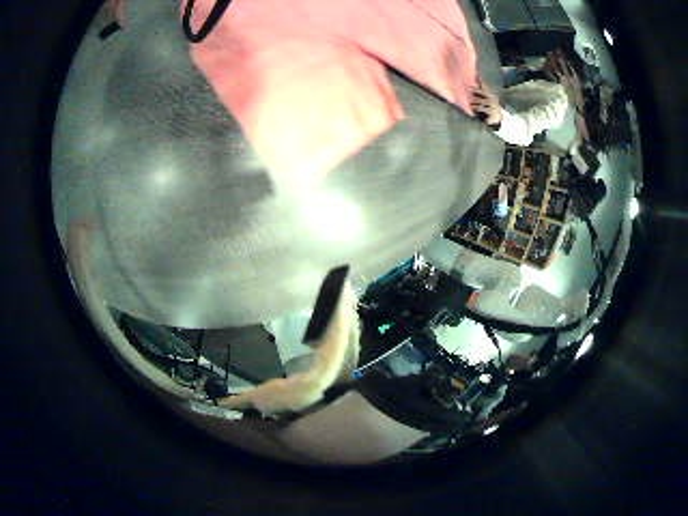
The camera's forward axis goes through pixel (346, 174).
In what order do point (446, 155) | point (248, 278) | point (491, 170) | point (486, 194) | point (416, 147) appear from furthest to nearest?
point (486, 194) → point (491, 170) → point (446, 155) → point (416, 147) → point (248, 278)

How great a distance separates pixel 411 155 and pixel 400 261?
8.07 inches

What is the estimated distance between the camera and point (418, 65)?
0.204 m

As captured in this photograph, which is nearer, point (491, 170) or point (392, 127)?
point (392, 127)

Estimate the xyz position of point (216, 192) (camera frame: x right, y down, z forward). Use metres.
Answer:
(-0.125, 0.018, 0.128)

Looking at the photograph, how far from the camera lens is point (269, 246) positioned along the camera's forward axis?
0.163 metres

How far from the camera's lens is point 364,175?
0.205m

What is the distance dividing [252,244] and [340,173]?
0.128 m

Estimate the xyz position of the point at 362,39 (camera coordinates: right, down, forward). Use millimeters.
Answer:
(18, -153, 151)

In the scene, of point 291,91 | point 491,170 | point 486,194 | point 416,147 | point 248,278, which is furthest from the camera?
point 486,194

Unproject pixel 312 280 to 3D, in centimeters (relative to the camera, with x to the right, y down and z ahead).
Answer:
(-4.7, 14.8, 19.8)

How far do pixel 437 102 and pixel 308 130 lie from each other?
0.247 metres

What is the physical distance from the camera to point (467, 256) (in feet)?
1.147

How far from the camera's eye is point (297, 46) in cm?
12.0

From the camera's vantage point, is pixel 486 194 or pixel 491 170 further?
pixel 486 194

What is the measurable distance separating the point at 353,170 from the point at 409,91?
14.9cm

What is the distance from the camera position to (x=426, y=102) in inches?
9.47

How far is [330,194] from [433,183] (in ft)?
0.683

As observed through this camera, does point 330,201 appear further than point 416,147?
No

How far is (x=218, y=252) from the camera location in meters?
0.135

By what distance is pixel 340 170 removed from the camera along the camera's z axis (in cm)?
18.8

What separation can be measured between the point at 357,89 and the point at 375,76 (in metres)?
0.033

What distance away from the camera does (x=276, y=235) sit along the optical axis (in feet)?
0.540
